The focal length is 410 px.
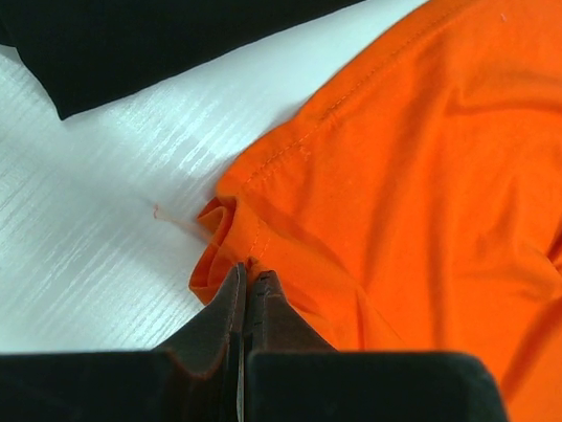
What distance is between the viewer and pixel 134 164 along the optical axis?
0.582 ft

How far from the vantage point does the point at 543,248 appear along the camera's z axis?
308 mm

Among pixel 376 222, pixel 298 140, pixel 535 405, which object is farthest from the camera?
pixel 535 405

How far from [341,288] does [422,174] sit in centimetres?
8.3

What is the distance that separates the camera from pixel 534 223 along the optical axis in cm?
29.8

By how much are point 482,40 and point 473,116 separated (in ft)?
0.144

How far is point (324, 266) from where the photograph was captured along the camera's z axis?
221mm

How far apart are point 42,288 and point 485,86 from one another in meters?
0.262

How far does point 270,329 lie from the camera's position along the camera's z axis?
8.7 cm

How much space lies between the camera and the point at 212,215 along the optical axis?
193 millimetres

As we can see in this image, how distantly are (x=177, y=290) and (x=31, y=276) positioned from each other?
0.203 feet

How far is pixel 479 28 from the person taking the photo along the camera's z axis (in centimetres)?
24.4

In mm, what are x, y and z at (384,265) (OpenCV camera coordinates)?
(61, 32, 241)

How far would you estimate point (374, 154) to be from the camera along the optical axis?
0.226 meters

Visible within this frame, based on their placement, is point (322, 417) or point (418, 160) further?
point (418, 160)

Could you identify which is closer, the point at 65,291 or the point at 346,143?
the point at 65,291

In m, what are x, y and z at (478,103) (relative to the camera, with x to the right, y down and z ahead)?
(0.120, -0.065, 0.250)

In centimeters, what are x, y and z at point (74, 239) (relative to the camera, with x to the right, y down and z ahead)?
(-8.8, 1.2, 17.3)

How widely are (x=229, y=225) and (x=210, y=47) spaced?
0.258 ft

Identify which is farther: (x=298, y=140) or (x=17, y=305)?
(x=298, y=140)

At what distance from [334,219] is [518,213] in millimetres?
154

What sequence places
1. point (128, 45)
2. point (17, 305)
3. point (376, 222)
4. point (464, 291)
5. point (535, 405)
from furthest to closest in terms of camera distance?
point (535, 405) > point (464, 291) > point (376, 222) > point (17, 305) > point (128, 45)

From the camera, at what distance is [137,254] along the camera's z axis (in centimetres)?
18.5
